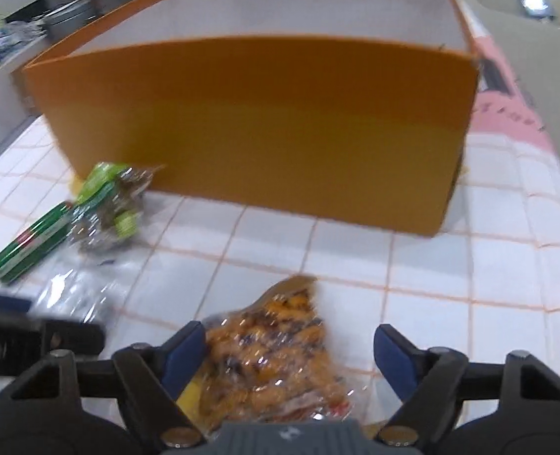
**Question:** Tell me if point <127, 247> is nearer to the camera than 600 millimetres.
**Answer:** Yep.

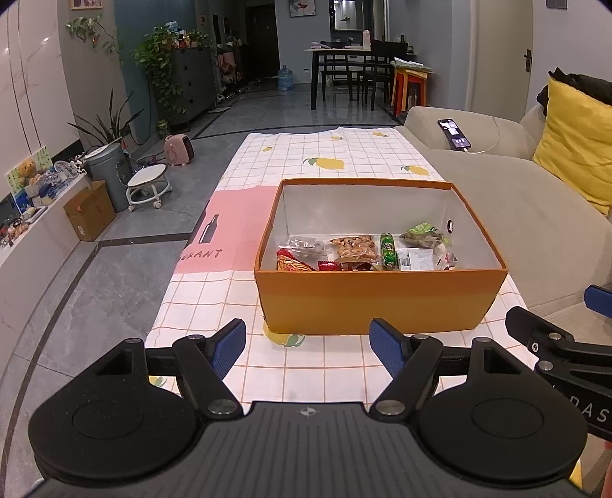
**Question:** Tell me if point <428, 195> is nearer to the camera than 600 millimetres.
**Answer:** Yep.

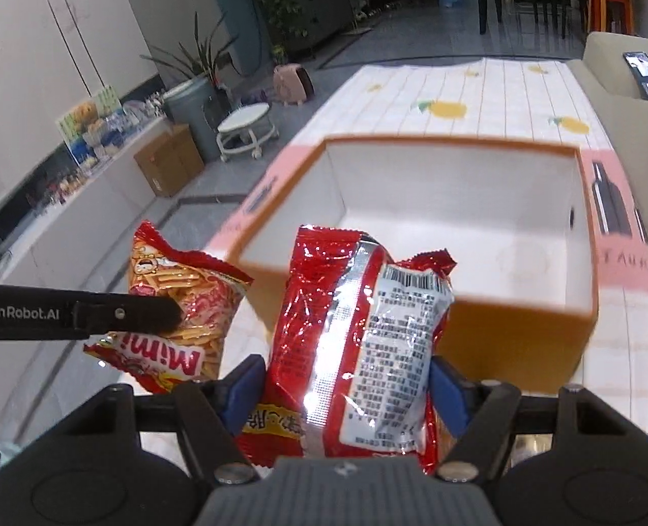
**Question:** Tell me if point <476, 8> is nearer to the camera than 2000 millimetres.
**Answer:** Nope.

